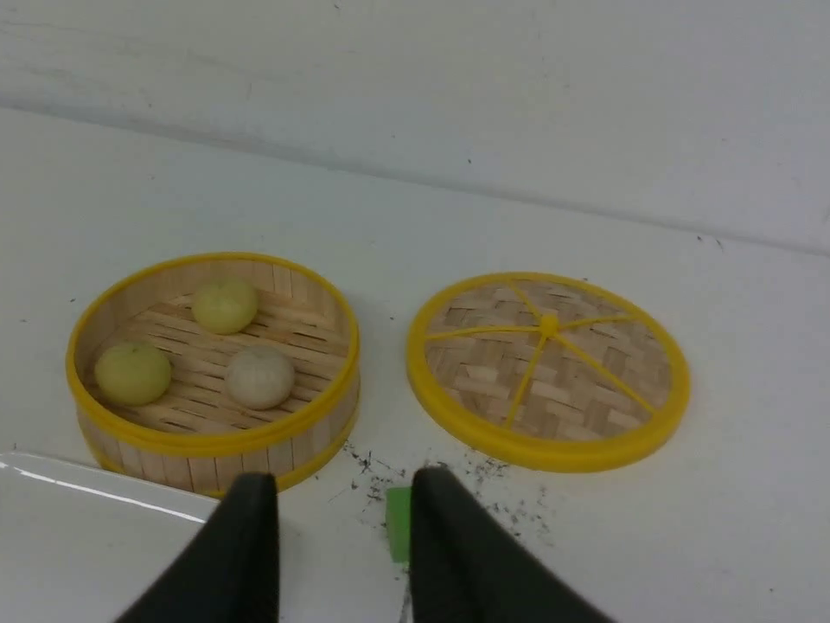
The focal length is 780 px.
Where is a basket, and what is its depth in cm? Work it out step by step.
Position in the image: (548, 370)
Opposite edges: (407, 340), (685, 403)
Apparent span = √((685 − 407)² + (403 − 340)²) = 285 px
Actual span ≈ 21.6 cm
Distance = focal length × actual span / apparent span = 780 × 21.6 / 285 = 59.1 cm
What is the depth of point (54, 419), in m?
0.63
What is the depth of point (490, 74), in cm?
80.7
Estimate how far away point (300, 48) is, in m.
0.88
